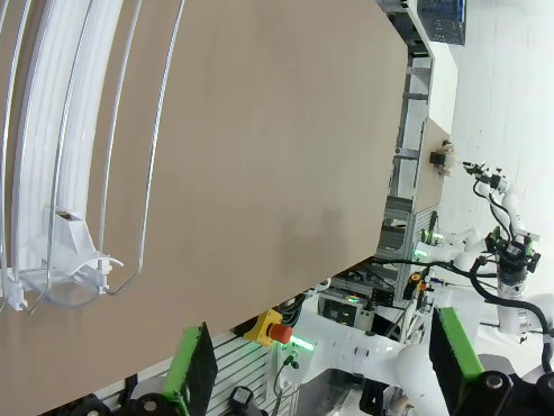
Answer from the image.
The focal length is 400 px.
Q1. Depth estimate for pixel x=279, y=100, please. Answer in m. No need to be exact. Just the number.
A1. 0.54

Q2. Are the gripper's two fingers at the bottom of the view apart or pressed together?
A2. Apart

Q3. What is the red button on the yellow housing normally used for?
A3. Stopping the machine in an emergency

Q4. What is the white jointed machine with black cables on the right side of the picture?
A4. A robot arm

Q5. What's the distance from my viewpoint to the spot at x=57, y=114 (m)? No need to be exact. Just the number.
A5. 0.26

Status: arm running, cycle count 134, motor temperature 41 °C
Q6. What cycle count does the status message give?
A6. The cycle count is 134.

